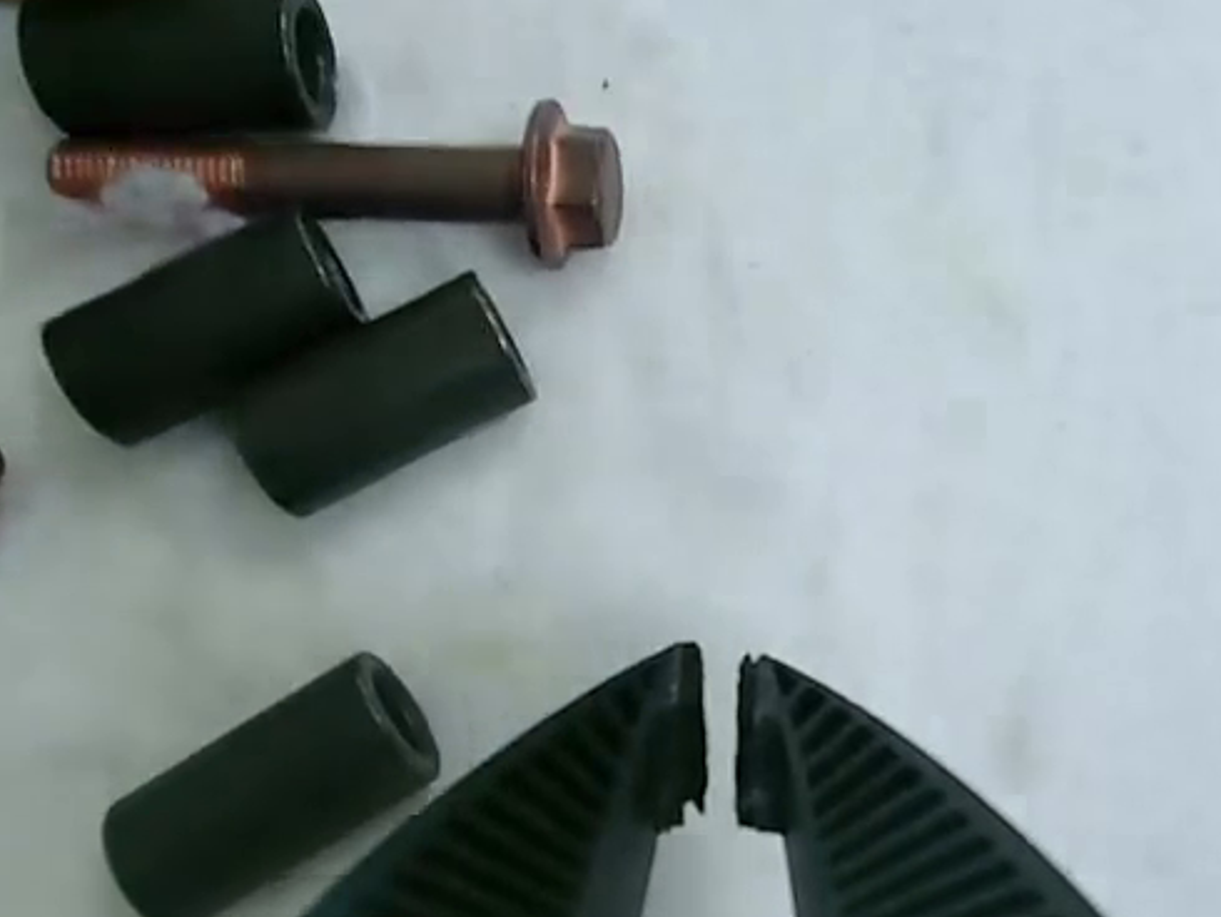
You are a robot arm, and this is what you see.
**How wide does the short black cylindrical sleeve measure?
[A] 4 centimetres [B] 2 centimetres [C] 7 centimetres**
[B]

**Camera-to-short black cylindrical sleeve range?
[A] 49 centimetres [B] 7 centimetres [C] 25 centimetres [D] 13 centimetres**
[D]

